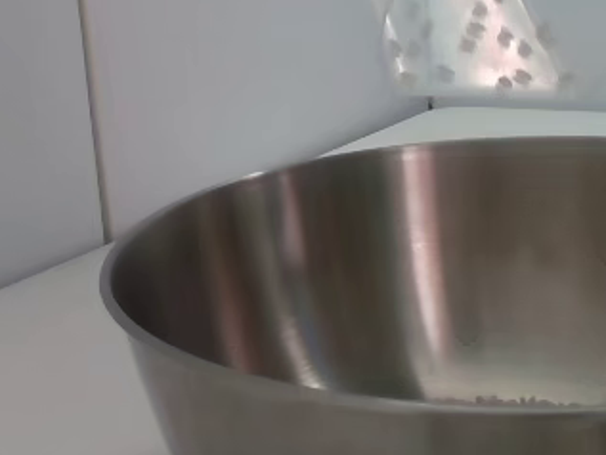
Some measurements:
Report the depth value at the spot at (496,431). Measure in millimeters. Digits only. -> 216
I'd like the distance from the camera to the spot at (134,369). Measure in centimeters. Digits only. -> 47
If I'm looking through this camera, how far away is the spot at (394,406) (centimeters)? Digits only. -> 22
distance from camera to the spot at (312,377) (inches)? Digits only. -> 15
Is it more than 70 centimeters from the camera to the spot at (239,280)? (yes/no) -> No.
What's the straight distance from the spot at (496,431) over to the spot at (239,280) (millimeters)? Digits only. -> 171
